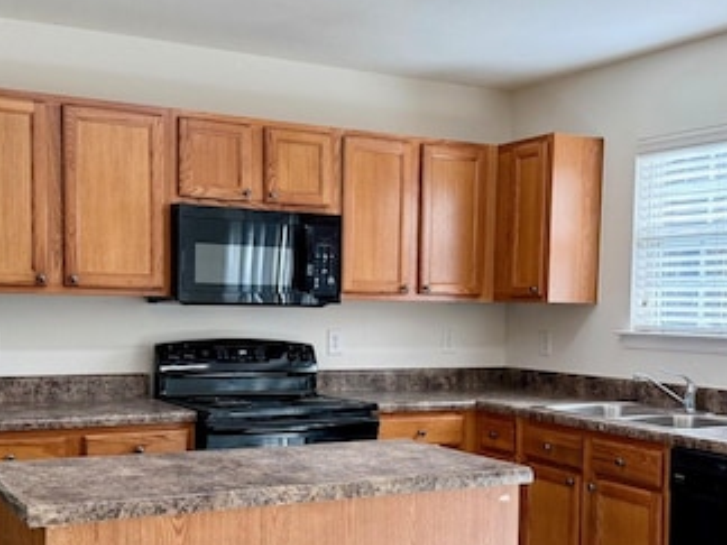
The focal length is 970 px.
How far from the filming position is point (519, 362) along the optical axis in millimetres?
5294

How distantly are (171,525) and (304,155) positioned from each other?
103 inches

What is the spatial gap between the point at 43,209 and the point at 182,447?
1083 millimetres

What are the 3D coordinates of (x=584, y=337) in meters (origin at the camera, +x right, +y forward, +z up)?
(1.10, 4.83, -0.33)

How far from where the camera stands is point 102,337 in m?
4.29

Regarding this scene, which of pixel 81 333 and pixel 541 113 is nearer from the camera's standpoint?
pixel 81 333

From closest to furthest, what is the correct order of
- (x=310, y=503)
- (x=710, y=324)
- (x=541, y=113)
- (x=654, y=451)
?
(x=310, y=503) < (x=654, y=451) < (x=710, y=324) < (x=541, y=113)

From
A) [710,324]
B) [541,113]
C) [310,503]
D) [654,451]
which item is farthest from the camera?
[541,113]

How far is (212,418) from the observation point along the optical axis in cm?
380

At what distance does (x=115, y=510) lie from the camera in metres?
1.95

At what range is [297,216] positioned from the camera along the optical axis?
4390mm

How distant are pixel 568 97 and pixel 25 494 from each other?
375 cm

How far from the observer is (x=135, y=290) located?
4040mm

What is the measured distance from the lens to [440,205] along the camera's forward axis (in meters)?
4.82

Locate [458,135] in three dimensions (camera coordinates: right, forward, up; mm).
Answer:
(509, 5291, 724)

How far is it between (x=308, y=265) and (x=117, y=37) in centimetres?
130

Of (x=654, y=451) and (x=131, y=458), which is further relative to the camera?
(x=654, y=451)

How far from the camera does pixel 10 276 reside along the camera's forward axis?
3.80m

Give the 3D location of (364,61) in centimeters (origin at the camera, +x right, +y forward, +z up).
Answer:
(1, 480, 101)

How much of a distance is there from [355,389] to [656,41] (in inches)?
83.9

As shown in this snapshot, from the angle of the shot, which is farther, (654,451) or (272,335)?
(272,335)

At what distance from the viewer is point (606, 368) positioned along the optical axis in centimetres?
466

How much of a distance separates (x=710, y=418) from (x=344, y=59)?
235 centimetres
